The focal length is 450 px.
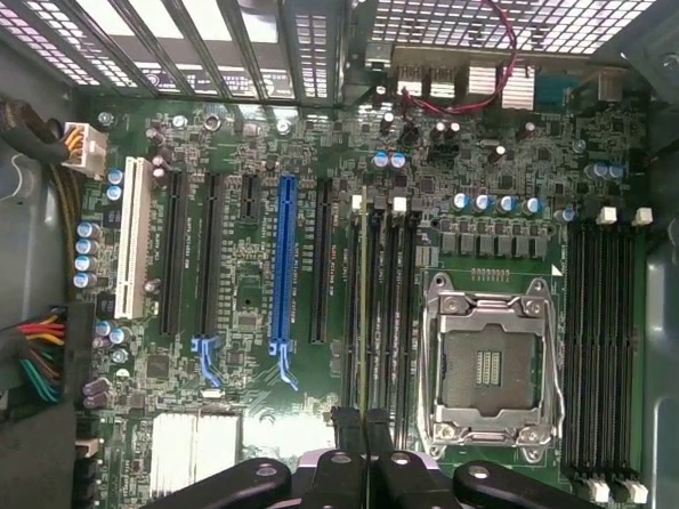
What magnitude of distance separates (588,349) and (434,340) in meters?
0.09

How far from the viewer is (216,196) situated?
0.25m

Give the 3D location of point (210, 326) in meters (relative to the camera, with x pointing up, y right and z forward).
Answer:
(-0.040, -0.071, 0.248)

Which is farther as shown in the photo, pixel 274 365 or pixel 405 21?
pixel 274 365

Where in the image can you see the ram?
(363,320)

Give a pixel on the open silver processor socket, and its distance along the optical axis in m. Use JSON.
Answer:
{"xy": [488, 370], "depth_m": 0.251}

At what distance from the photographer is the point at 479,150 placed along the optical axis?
0.852 ft

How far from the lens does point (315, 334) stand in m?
0.25

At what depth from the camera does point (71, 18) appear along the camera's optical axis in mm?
178

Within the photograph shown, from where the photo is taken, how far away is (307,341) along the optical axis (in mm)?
252

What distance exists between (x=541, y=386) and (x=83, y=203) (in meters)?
0.28

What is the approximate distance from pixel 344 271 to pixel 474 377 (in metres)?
0.09

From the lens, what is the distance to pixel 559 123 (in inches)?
10.34

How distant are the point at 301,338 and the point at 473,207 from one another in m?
0.12

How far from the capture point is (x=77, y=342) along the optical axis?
9.07 inches

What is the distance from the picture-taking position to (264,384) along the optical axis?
0.25m

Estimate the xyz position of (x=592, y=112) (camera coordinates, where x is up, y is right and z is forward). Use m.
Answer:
(0.082, 0.146, 0.256)

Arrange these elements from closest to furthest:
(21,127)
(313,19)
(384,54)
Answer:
1. (313,19)
2. (21,127)
3. (384,54)

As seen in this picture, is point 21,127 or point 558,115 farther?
point 558,115
